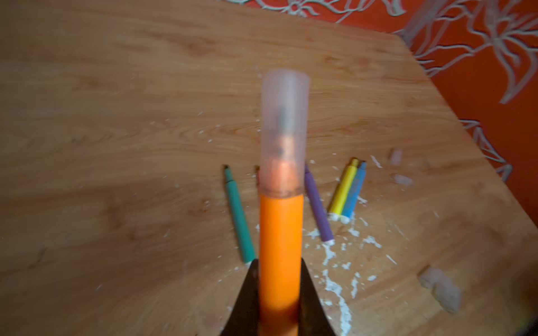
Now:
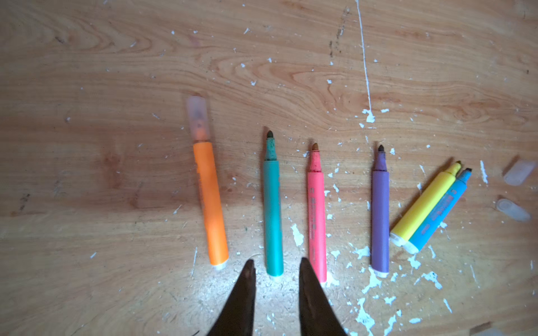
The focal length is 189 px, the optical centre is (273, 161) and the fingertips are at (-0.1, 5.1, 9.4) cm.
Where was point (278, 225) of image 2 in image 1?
[246, 227]
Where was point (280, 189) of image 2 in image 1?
[241, 201]
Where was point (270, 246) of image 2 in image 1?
[243, 245]
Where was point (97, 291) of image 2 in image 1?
[103, 319]
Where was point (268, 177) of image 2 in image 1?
[231, 193]
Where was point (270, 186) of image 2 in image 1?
[233, 199]
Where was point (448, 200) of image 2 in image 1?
[357, 182]
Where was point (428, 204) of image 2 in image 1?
[345, 187]
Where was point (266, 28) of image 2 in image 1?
[212, 110]
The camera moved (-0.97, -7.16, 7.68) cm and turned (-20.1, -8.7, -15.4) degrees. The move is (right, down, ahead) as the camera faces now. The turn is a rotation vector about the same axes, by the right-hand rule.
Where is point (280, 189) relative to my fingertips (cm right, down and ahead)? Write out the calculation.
In image 1: (241, 201)
Lens distortion: small
With the camera's turn undone = (241, 201) rotated by (20.1, 8.7, 15.4) degrees = (270, 129)
Shift in y = 129 − 189 = -60 px
Pixels from centre = 129 − 161 = -32 px
Depth = (focal length × move down − pixels from centre × move ahead) / shift = (189 × (-7.16) − (-32) × 7.68) / (-60) = (-1353.24 − (-245.76)) / (-60) = -1107.48 / (-60) = 18.5 cm
Right of the camera = (x − centre x) × depth / focal length = (280 − 273) × 18.5 / 189 = 0.7 cm
Down from the camera = (y − centre y) × depth / focal length = (189 − 161) × 18.5 / 189 = 2.7 cm
Offset = (right, down, depth) − fingertips = (0.7, 2.7, 18.5) − (-0.1, 5.1, 9.4) = (0.8, -2.4, 9.1) cm
Between the fingers? no
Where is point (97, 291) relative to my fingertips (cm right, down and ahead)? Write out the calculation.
In image 1: (103, 319)
Lens distortion: small
With the camera's turn undone = (103, 319) rotated by (20.1, 8.7, 15.4) degrees = (150, 187)
Shift in y = 187 − 291 = -104 px
Pixels from centre = 187 − 161 = 26 px
Depth = (focal length × move down − pixels from centre × move ahead) / shift = (189 × (-7.16) − 26 × 7.68) / (-104) = (-1353.24 − 199.68) / (-104) = -1552.92 / (-104) = 14.9 cm
Right of the camera ≈ -13.9 cm
Down from the camera ≈ 9.6 cm
Offset = (right, down, depth) − fingertips = (-13.9, 9.6, 14.9) − (-0.1, 5.1, 9.4) = (-13.8, 4.5, 5.5) cm
Between the fingers? no
